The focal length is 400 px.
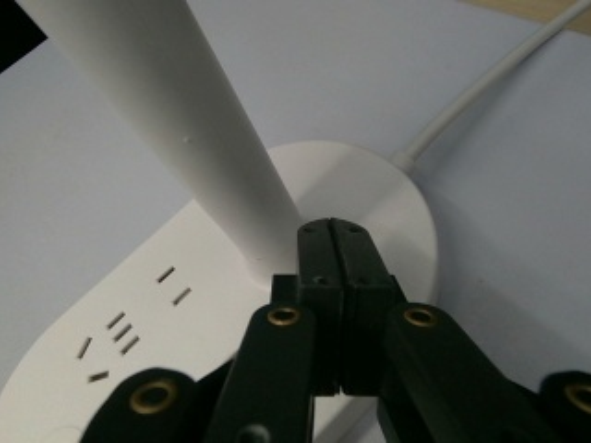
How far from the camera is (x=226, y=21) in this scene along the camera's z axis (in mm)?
284

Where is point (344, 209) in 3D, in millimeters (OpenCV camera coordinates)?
(17, -4, 143)

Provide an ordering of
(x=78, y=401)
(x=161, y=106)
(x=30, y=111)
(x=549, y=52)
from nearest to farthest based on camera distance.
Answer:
(x=161, y=106)
(x=78, y=401)
(x=549, y=52)
(x=30, y=111)

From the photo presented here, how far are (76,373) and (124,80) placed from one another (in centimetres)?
11.6

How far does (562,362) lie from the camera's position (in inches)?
5.04

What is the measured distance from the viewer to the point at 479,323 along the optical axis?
0.460 ft

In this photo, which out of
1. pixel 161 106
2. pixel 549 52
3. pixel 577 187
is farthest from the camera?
pixel 549 52

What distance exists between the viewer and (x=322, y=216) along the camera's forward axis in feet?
0.472

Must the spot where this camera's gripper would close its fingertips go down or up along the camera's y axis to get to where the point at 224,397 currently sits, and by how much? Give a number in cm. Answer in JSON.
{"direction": "down", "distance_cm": 1.6}

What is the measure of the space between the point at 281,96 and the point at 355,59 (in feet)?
0.151

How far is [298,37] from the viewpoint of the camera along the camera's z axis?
9.85 inches

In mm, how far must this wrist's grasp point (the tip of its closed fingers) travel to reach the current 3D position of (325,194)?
39

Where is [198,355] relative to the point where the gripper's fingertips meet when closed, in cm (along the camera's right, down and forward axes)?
(-3.8, 3.7, 1.8)

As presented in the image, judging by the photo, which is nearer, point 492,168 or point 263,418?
point 263,418

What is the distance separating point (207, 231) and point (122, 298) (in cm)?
4.1

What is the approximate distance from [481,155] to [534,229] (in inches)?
1.55

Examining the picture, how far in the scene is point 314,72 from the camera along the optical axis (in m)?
0.229

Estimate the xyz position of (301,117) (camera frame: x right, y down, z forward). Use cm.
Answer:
(0.3, -5.6, 21.4)

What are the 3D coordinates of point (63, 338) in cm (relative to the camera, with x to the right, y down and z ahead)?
(-8.8, 4.4, 14.9)

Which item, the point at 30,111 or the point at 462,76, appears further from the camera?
the point at 30,111

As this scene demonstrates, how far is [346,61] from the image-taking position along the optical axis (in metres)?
0.227

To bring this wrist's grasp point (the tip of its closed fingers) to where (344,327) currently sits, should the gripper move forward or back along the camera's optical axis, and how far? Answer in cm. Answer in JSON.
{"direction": "back", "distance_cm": 3.8}

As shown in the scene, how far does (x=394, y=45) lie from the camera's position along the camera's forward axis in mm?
222

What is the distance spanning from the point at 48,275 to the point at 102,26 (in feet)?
0.622

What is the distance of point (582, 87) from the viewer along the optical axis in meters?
0.175

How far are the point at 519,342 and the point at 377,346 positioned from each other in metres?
0.085

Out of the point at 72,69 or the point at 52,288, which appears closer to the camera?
the point at 52,288
